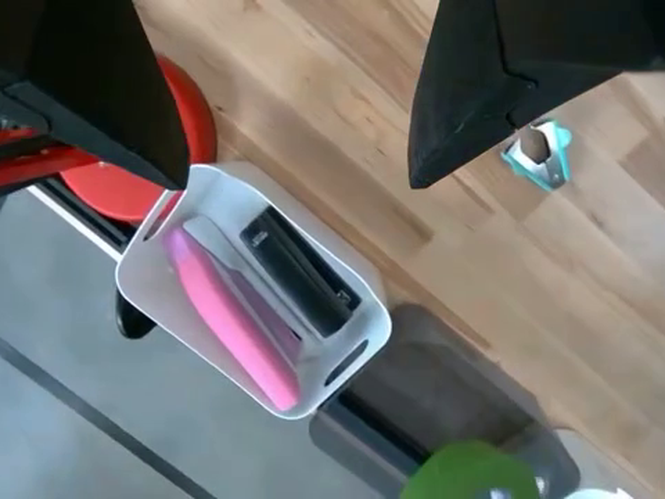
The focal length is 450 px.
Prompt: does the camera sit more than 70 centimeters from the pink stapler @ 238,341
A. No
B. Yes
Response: A.

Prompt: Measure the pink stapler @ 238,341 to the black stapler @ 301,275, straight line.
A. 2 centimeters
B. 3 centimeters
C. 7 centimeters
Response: C.

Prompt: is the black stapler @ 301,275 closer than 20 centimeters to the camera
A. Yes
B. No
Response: B.

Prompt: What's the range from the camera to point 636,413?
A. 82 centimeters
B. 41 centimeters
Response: B.

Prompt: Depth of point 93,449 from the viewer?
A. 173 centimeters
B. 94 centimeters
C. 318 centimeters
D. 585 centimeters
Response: A.

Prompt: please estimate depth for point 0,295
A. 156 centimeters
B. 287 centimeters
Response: A.

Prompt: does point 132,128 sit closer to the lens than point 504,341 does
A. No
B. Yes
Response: B.

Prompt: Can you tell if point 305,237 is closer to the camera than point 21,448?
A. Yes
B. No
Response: A.

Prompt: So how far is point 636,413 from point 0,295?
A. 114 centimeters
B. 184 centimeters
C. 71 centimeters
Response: B.

